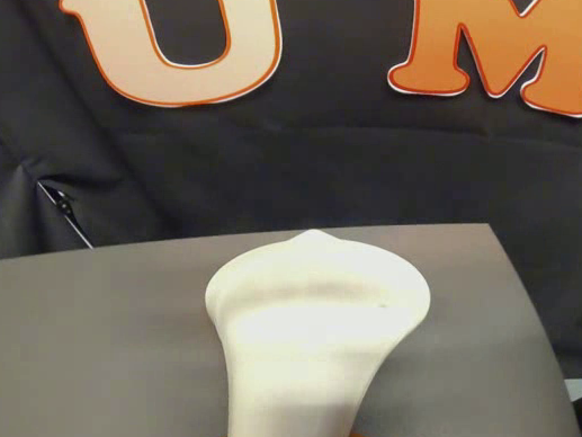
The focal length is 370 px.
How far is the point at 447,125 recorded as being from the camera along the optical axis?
19.86 inches

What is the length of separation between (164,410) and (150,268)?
0.337 feet

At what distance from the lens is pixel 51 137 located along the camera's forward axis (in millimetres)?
564

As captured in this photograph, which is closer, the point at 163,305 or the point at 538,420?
the point at 538,420

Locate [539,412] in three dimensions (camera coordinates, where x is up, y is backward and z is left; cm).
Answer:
(-9.3, -11.8, -11.8)

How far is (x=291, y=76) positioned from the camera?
0.482 m

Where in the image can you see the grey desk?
(47, 383)

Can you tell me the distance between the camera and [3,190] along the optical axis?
57.8cm

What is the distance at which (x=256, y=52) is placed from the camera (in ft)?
1.506

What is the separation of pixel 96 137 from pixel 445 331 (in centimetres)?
63.7

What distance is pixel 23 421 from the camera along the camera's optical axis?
0.415ft

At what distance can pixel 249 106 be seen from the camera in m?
0.518

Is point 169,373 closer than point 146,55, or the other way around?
point 169,373

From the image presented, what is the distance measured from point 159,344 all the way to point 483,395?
160 mm

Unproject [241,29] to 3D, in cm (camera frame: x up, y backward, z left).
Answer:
(29.9, -43.6, 6.1)

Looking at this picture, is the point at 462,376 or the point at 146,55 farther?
the point at 146,55

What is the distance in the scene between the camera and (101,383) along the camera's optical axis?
0.148 m

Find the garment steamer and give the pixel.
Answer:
(300, 371)

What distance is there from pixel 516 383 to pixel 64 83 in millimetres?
706
